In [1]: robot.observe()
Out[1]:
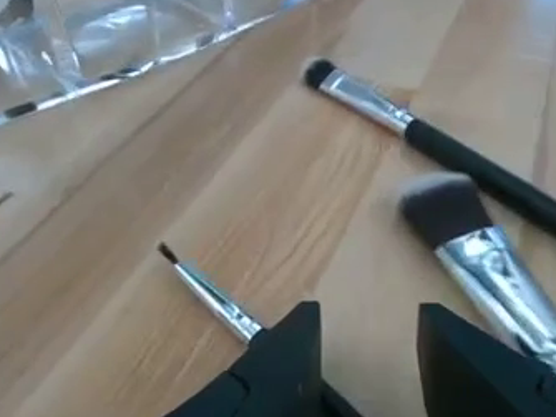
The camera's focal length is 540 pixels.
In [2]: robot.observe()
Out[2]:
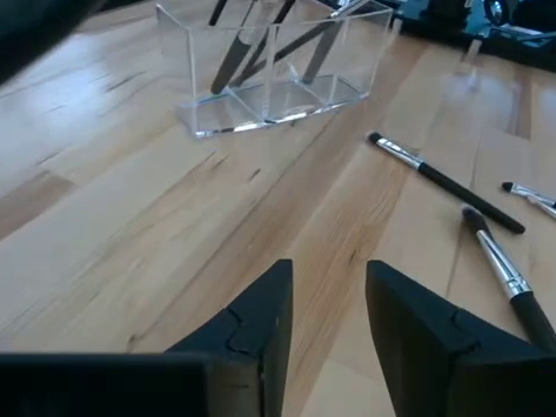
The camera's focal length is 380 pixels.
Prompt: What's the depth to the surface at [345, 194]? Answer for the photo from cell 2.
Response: That's 26.2 cm.

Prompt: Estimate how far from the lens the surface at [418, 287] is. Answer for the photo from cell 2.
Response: The depth is 8.5 cm.

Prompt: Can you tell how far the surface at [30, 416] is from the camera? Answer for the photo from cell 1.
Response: Around 11.2 cm.

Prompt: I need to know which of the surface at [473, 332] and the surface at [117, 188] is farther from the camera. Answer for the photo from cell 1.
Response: The surface at [117, 188] is deeper.

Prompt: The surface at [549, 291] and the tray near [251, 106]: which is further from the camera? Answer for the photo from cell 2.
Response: It's the tray near [251, 106].

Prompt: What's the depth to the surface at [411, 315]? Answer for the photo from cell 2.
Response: Estimated at 7.3 cm.

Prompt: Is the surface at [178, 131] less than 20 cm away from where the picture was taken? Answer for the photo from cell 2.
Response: No.

